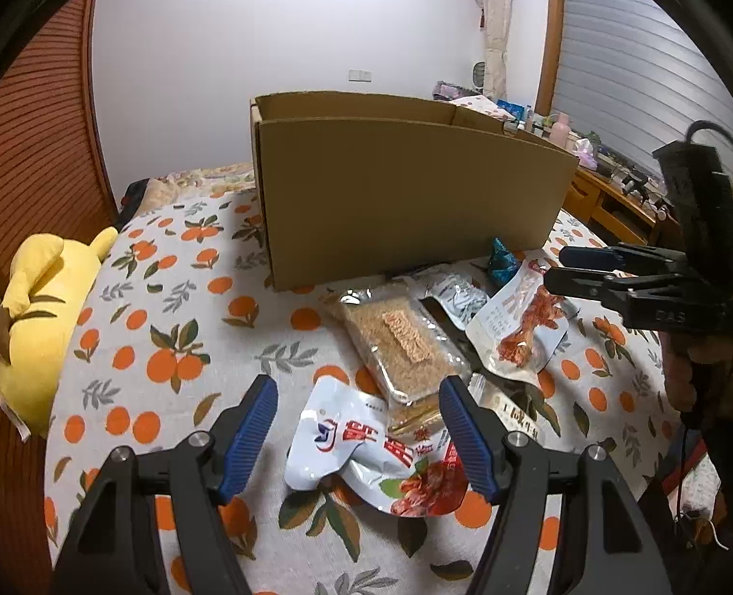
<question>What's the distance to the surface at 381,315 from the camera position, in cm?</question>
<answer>17.8 centimetres</answer>
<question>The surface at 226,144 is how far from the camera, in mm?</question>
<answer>1639 millimetres</answer>
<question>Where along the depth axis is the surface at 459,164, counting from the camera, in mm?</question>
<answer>183 millimetres</answer>
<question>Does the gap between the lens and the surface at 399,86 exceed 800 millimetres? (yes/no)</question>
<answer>yes</answer>
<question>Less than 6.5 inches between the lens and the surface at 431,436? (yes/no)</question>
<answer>yes</answer>
